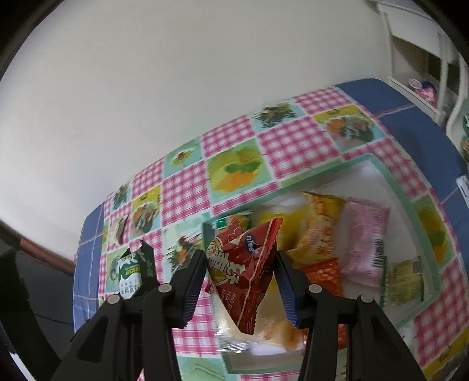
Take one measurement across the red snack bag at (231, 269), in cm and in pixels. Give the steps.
True span ≈ 4.2 cm
Edge pixels: (209, 265), (272, 277)
Span in the image = √((272 - 209)² + (277 - 265)²) = 64 px
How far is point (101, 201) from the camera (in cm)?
56.8
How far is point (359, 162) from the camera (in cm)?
22.6
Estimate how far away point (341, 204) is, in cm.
20.9
